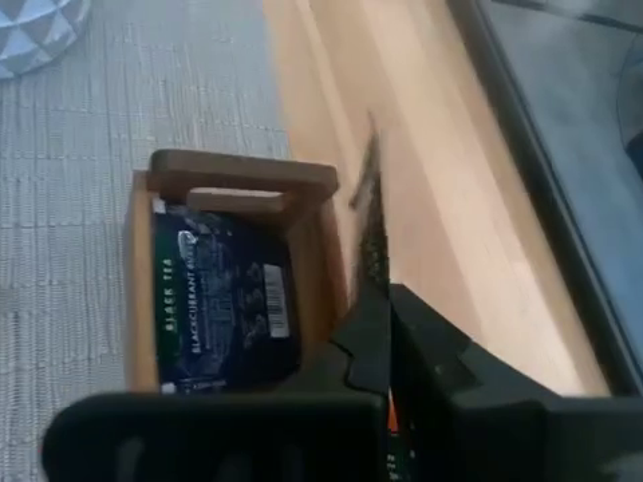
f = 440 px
Relative to the camera, the surface at (371, 19) sits at a depth of 309 mm.
In this photo, of the surface at (47, 90) and the surface at (287, 454), the more distant one is the surface at (47, 90).
The camera sees the surface at (35, 308) at a depth of 165 mm.
The distance between the lens and the dark black-tea sachet at (228, 301) is 158 mm.
